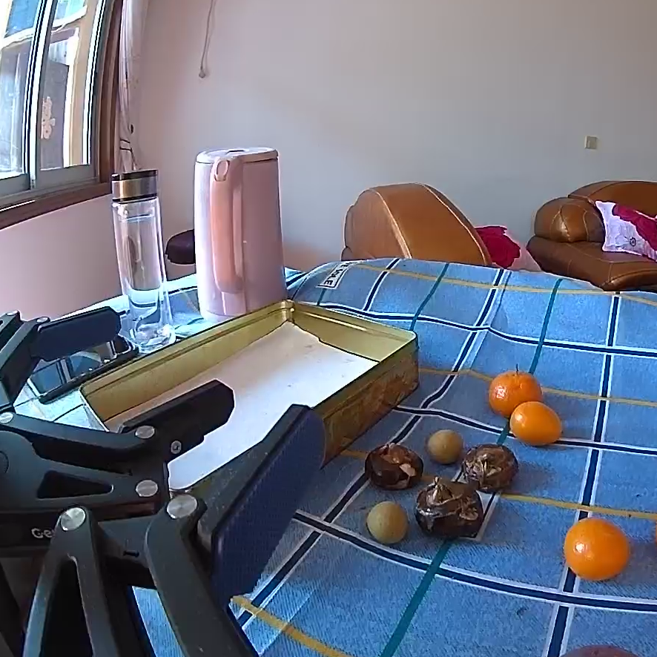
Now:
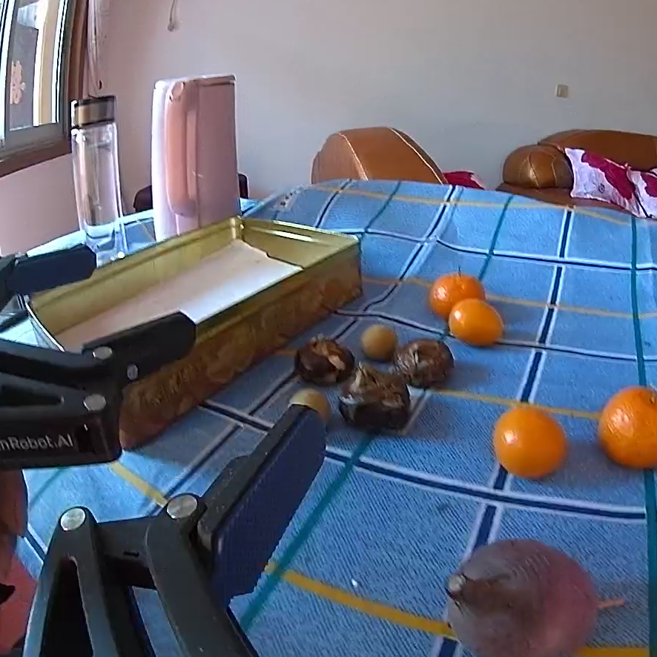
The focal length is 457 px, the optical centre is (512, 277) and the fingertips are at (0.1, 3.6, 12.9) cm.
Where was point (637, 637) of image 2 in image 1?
out of view
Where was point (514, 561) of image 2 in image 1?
out of view
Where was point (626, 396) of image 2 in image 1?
out of view
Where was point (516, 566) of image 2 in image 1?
out of view
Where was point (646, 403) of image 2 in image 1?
out of view
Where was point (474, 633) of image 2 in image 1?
out of view
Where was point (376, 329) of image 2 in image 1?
[442, 434]
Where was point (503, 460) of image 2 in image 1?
[572, 566]
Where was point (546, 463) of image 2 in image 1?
[612, 569]
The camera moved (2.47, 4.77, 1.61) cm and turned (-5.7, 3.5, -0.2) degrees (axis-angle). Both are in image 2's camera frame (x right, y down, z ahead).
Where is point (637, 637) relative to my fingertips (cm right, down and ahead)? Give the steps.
Same point in image 1: out of view, so can't triangulate
Estimated depth: about 13.2 cm
Right of the camera: about 4.9 cm
Down from the camera: about 14.1 cm
Offset = (right, down, depth) - fingertips = (4.9, 14.1, 13.2) - (0.1, 3.6, 12.9) = (4.8, 10.5, 0.3) cm
Between the fingers? no
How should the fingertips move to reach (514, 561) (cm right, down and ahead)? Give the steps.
Same point in image 1: out of view, so can't triangulate
Estimated depth: about 12.8 cm
Right of the camera: about 0.1 cm
Down from the camera: about 9.3 cm
Offset = (right, down, depth) - fingertips = (0.1, 9.3, 12.8) - (0.1, 3.6, 12.9) = (0.0, 5.7, -0.1) cm
Between the fingers? no
